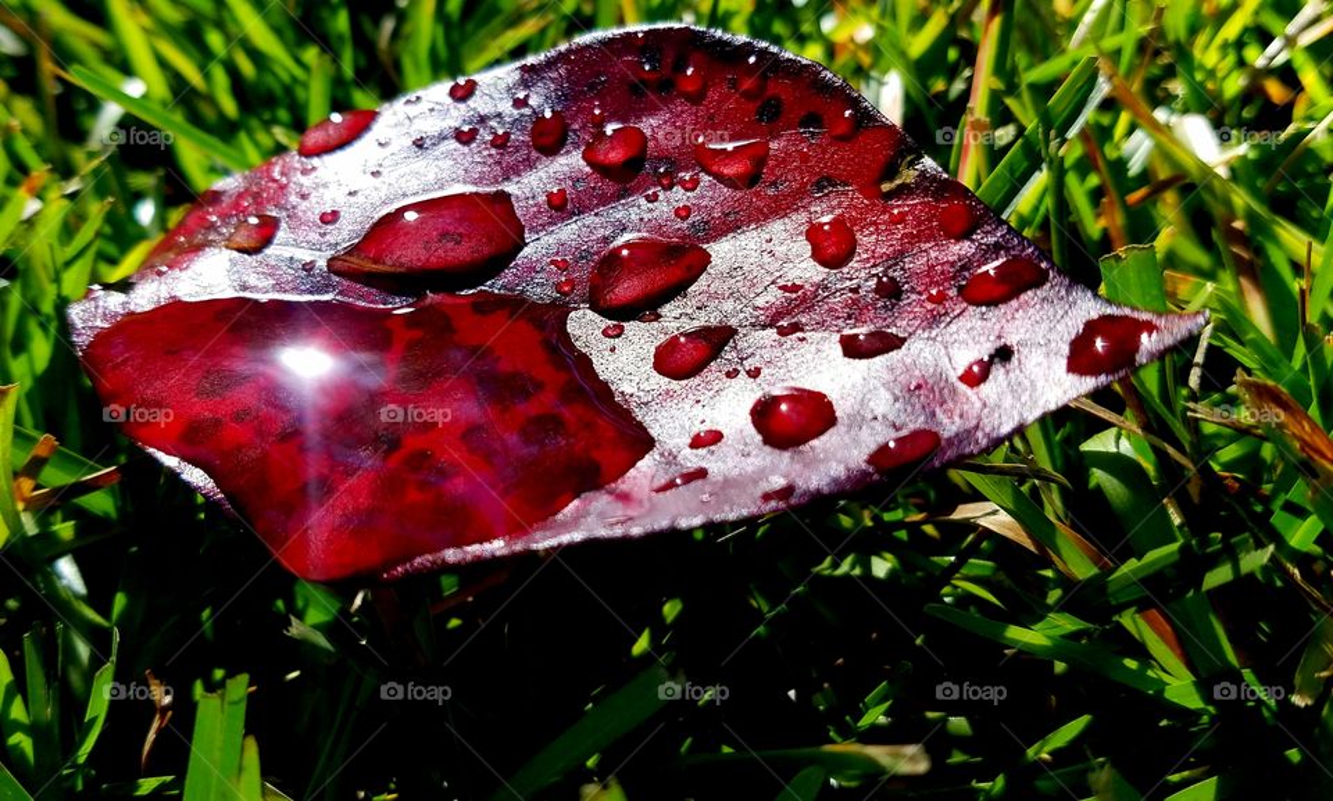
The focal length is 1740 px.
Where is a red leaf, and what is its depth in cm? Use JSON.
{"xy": [588, 311], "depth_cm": 9.7}
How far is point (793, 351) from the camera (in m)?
0.092
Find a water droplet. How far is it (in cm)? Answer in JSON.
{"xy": [438, 239], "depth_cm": 10.1}
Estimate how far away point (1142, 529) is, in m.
0.112
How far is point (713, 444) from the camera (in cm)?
8.8
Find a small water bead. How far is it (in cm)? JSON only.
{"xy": [643, 275], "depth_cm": 9.7}
